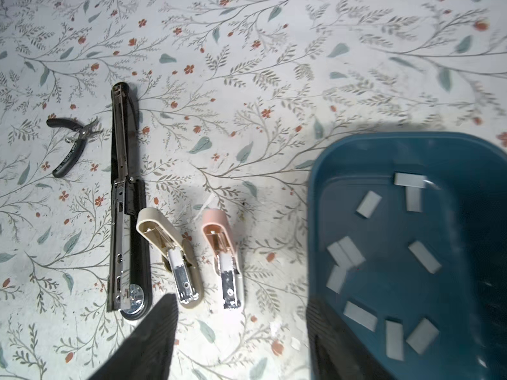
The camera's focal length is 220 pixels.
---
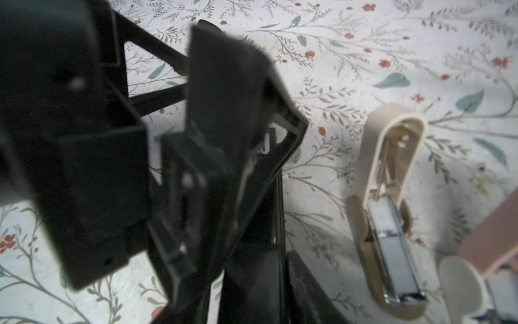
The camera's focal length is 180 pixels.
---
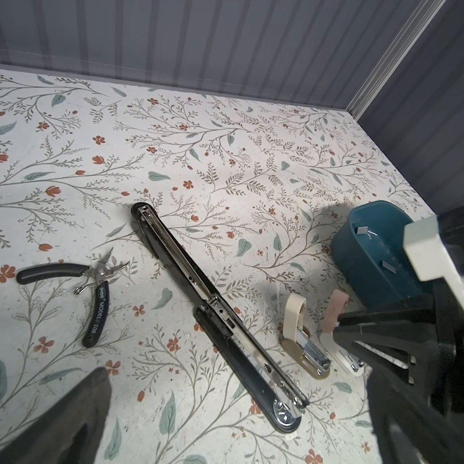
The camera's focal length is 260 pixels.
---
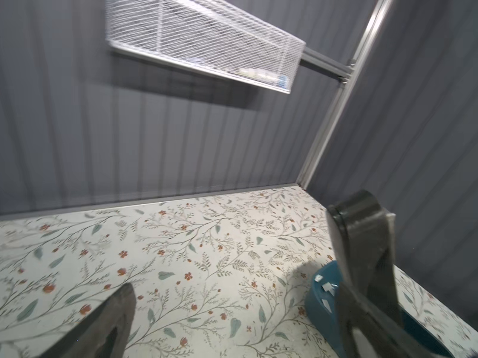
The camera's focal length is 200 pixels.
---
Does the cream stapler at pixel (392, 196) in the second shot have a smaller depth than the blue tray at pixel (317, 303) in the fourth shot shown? yes
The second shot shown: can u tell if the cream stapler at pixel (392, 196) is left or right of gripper right
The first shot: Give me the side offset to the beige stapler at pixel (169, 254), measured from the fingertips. left by 7.7 centimeters
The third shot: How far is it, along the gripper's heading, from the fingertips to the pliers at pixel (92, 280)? around 16.7 centimeters
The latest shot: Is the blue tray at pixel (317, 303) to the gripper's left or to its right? right
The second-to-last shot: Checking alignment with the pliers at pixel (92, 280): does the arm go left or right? left
